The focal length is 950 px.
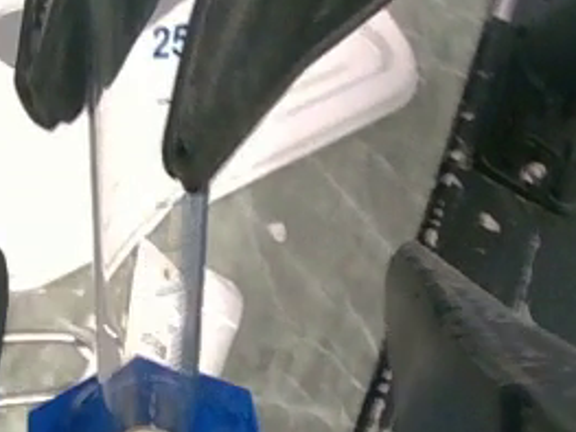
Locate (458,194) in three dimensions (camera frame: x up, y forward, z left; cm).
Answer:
(1.3, 54.1, -9.5)

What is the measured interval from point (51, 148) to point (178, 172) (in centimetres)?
31.2

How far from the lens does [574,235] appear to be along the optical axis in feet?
1.864

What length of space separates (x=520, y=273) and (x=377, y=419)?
0.424ft

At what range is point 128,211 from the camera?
0.156 metres

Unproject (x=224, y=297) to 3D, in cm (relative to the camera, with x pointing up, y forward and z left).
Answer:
(-3.8, 44.9, 3.1)

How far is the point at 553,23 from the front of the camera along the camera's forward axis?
57.1 centimetres

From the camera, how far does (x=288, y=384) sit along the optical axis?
1.492ft

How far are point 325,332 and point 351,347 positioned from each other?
0.63 inches

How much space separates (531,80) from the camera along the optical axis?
1.900ft

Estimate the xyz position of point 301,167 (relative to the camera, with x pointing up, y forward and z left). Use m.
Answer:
(0.026, 0.501, -0.006)

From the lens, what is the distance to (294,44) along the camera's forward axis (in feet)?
0.453

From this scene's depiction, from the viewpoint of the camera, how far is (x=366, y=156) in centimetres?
52.4

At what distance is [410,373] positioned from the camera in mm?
119

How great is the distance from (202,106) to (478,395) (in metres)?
0.055

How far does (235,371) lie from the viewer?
445mm
